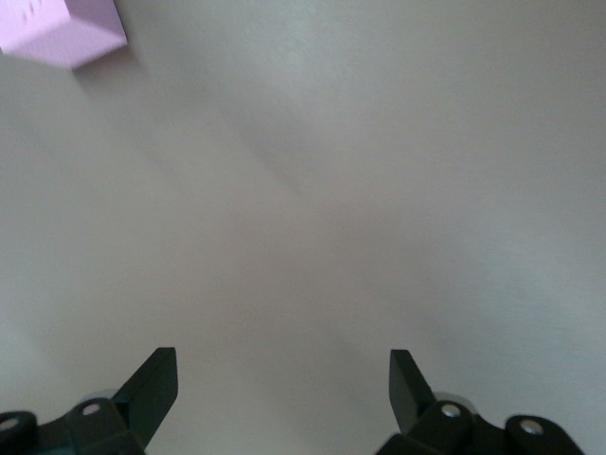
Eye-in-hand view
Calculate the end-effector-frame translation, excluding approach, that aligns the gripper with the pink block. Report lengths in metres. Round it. Left by 0.16 m, up by 0.19 m
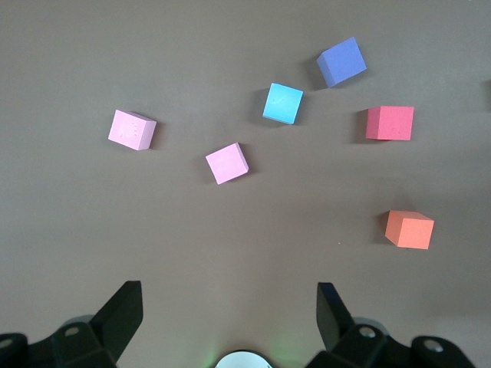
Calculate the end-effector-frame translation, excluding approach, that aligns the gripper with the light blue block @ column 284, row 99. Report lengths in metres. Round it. Right by 0.08 m, up by 0.19 m
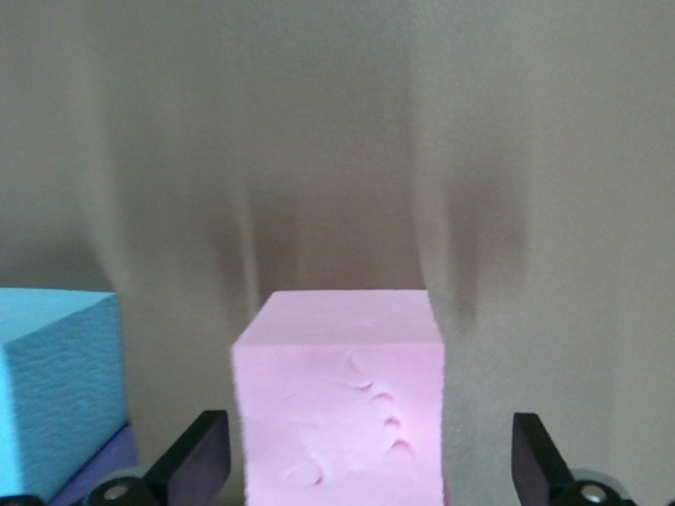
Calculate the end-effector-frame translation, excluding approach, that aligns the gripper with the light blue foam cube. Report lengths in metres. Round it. Left by 0.11 m, up by 0.02 m
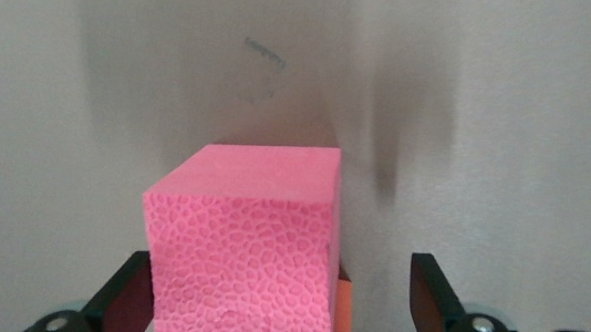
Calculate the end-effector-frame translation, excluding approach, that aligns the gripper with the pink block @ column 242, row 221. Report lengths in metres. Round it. Left by 0.01 m, up by 0.03 m
